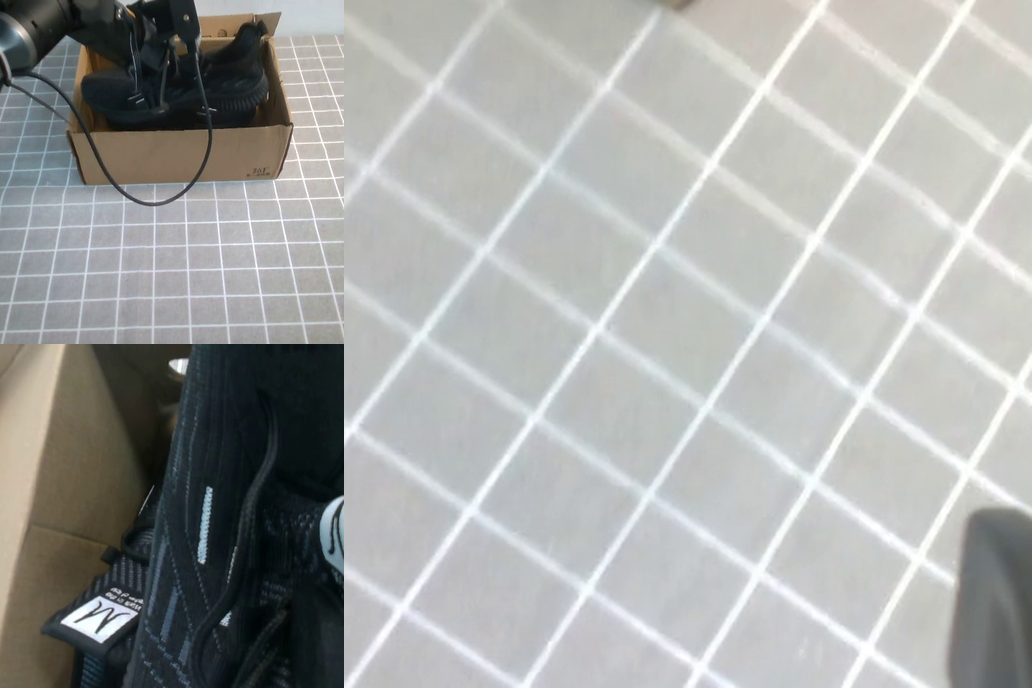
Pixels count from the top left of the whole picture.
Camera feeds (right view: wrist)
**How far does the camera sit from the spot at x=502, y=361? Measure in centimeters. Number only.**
39.6

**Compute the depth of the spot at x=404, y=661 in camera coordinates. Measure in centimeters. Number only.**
36.8

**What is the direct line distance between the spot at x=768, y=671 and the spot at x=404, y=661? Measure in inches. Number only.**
4.9

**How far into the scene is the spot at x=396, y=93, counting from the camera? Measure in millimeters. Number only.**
402

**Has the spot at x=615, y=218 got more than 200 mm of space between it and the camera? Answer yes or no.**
yes

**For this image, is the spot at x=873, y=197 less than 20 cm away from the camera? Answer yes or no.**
no

